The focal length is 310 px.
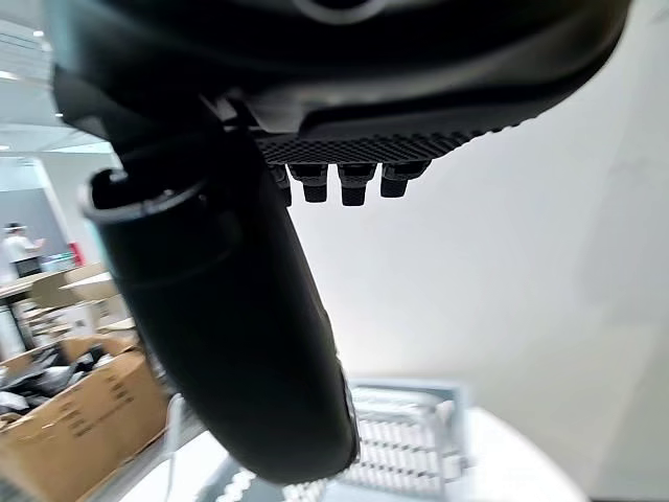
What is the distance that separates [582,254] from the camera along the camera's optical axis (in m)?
0.56

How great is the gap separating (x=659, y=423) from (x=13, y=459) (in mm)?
1719

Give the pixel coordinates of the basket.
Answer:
[404, 449]

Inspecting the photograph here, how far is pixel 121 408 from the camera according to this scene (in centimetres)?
123.5

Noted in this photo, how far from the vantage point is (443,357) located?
0.68m

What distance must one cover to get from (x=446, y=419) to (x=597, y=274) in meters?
0.41

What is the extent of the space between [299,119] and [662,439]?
2.992ft

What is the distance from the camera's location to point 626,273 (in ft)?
1.80

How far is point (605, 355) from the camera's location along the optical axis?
0.59m

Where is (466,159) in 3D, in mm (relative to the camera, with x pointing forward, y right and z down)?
(585, 246, -187)

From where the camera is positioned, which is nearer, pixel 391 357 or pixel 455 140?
pixel 455 140

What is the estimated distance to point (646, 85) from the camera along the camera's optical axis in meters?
0.49

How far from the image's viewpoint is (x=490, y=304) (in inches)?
24.75

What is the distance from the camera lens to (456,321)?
2.156ft

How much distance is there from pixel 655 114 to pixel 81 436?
176.3cm

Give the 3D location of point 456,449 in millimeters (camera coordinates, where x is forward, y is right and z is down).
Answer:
(377, 147, 226)

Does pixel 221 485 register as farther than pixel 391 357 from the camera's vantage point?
No
